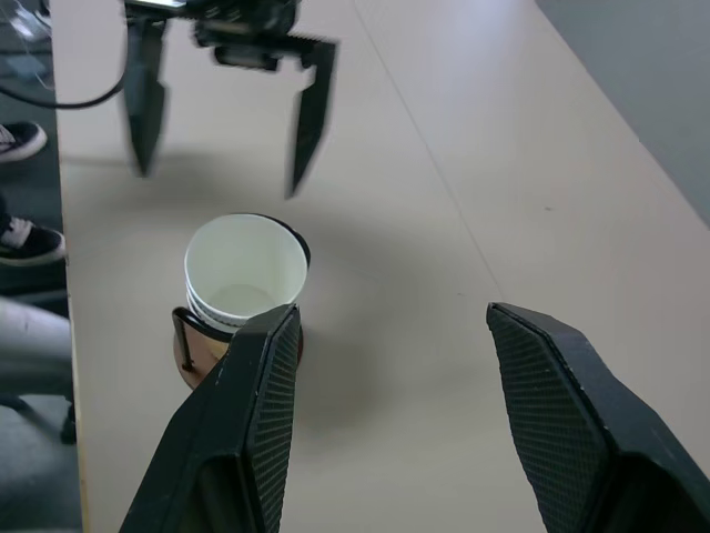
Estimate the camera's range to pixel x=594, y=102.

It's about 68.5 centimetres away.

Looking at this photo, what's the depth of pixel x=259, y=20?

Maybe 20.7 centimetres.

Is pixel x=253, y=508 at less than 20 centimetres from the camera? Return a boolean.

true

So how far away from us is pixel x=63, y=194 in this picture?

Roughly 38.9 centimetres from the viewpoint.

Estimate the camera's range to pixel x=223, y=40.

21.9 centimetres.

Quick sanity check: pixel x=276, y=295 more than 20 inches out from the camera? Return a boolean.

false

